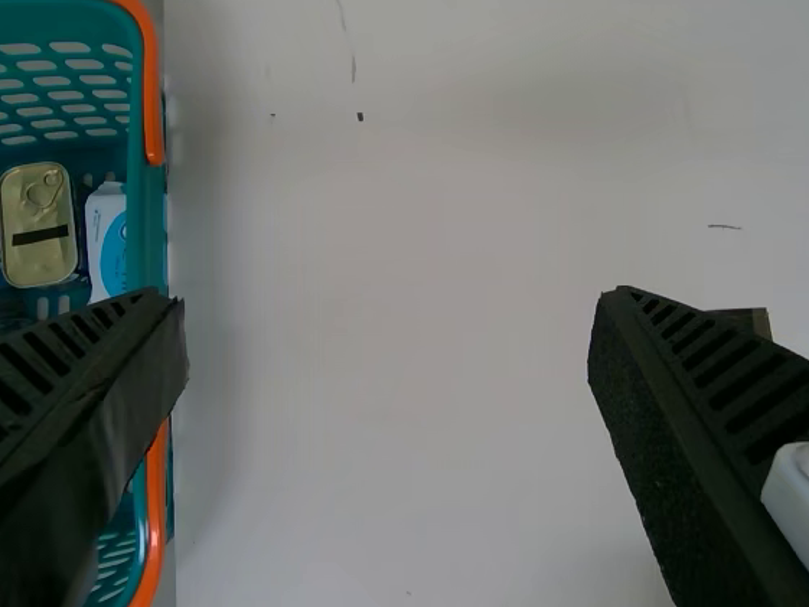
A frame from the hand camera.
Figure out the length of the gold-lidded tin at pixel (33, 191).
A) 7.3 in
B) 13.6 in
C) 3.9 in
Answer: C
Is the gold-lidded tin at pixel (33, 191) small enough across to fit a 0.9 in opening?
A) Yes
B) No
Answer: B
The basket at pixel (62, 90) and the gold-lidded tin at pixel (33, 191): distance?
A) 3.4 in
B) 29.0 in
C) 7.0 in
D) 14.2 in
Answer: A
